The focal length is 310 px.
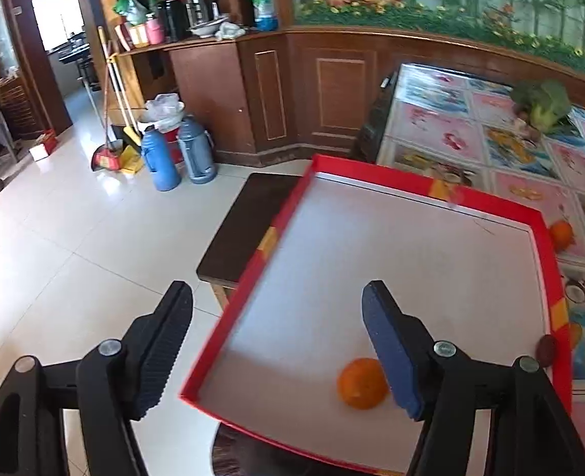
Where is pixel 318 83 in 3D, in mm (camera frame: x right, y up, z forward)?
(130, 734, 1363)

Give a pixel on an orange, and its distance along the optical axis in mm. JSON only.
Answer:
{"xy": [360, 384], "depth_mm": 165}

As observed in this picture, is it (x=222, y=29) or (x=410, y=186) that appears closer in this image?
(x=410, y=186)

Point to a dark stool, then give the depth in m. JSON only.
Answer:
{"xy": [239, 222], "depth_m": 0.704}

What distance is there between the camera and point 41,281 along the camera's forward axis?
120.2 centimetres

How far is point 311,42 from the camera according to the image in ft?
4.012

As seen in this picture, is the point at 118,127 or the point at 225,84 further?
the point at 118,127

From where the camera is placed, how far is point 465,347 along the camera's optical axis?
0.196 m

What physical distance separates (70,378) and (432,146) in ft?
1.447

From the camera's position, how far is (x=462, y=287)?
23.2 cm

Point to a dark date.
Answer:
[546,351]

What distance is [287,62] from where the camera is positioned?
1.321 metres

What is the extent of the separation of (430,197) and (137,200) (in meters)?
1.646

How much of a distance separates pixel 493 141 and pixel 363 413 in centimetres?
43.3

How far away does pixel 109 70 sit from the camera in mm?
1478

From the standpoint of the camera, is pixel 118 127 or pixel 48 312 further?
pixel 118 127

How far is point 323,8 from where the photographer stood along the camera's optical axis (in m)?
1.136

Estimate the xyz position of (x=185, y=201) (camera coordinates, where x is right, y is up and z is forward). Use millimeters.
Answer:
(-551, 184, 1548)

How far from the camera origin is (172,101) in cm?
158.7

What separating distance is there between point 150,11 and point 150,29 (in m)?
0.179

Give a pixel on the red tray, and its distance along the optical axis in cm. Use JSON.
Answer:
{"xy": [240, 294], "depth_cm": 21.7}
